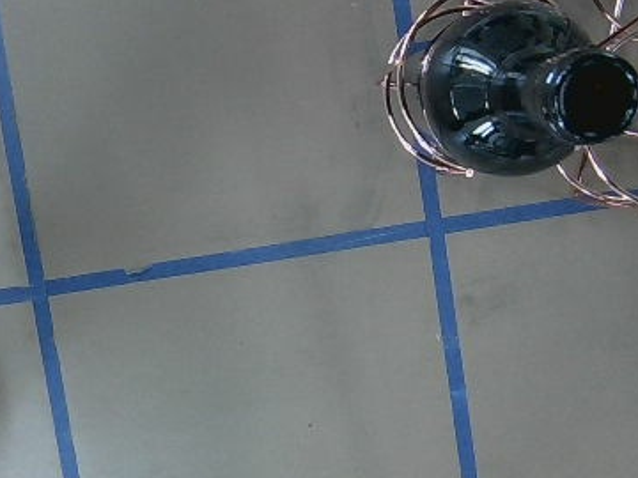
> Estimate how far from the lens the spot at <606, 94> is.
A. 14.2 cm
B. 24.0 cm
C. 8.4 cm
B
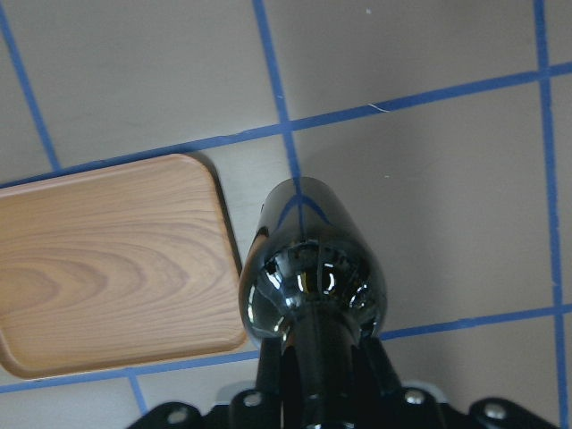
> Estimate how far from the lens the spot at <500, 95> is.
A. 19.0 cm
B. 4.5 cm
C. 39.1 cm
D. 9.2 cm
C
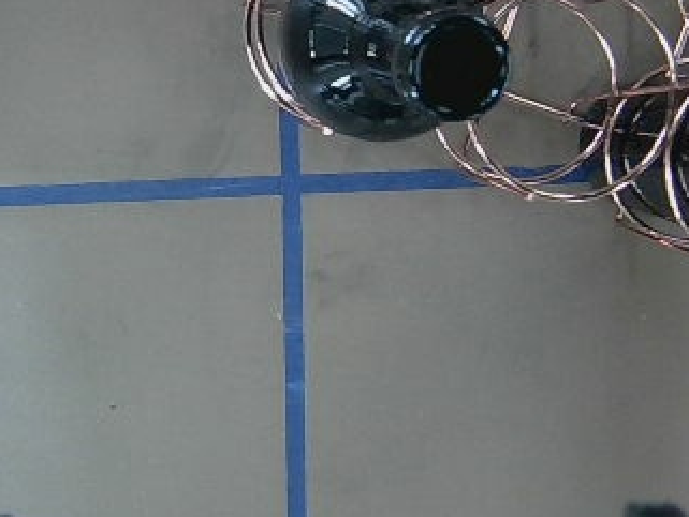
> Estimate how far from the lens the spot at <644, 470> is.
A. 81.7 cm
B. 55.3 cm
B
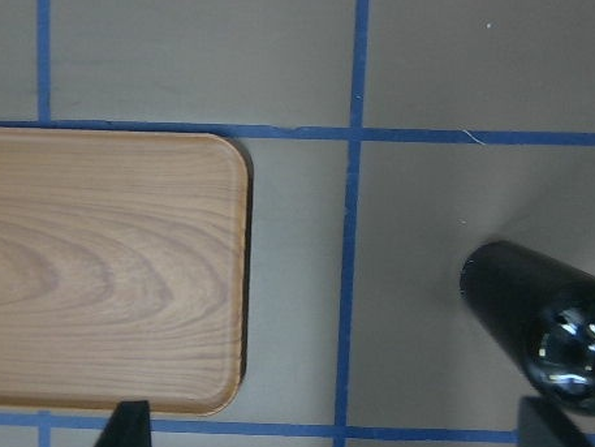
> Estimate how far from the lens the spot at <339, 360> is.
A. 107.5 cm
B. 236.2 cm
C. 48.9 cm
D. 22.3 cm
C
